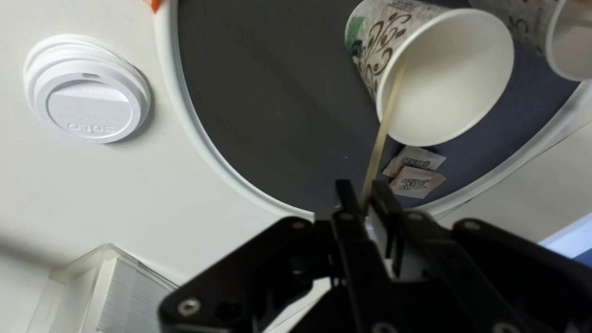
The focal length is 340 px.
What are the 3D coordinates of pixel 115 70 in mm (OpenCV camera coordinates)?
(-148, -79, 276)

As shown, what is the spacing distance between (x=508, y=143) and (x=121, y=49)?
1.411 feet

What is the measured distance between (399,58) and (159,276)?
43.3 cm

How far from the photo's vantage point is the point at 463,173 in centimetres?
43.1

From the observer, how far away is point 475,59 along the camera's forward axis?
218 mm

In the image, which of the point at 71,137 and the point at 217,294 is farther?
the point at 71,137

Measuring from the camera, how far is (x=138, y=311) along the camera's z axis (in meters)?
0.421

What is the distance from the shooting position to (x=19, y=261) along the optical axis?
1.344 ft

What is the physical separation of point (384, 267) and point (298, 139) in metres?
0.267

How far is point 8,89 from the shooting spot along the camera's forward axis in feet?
0.935

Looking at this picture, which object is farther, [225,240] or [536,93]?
[225,240]

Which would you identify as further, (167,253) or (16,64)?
(167,253)

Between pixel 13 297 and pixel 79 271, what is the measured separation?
0.102 meters

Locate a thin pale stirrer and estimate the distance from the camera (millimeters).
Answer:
(386, 115), 201 millimeters

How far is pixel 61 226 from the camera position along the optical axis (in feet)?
1.274

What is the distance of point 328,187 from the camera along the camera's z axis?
15.82 inches

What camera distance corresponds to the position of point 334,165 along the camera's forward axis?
0.382 metres

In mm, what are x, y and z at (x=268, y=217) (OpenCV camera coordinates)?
(-40, 66, 444)
